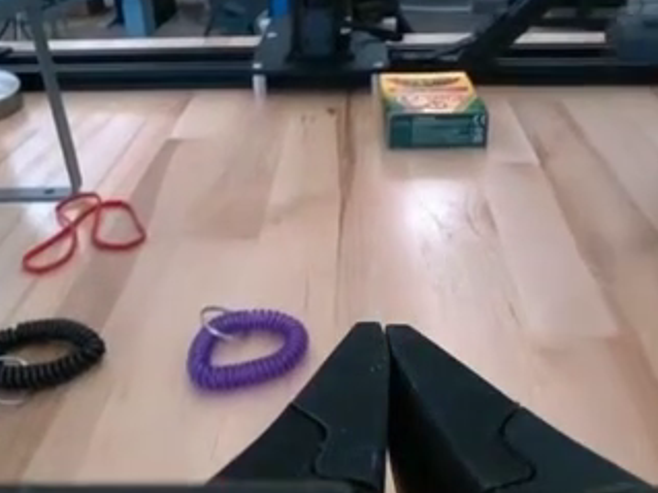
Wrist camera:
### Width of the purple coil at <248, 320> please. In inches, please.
~2.1 inches.

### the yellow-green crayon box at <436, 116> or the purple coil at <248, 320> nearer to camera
The purple coil.

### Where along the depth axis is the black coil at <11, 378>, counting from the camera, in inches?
~11.1 inches.

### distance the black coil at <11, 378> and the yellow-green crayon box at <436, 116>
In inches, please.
~13.0 inches.

